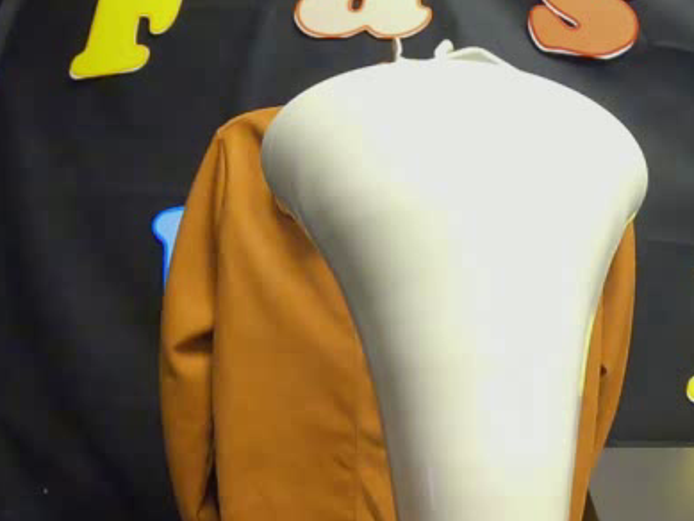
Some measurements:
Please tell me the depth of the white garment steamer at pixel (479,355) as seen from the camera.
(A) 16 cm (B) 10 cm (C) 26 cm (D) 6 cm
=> (B)
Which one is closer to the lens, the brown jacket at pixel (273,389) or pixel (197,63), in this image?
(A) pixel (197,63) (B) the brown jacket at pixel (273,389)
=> (B)
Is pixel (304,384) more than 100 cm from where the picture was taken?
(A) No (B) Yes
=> (A)
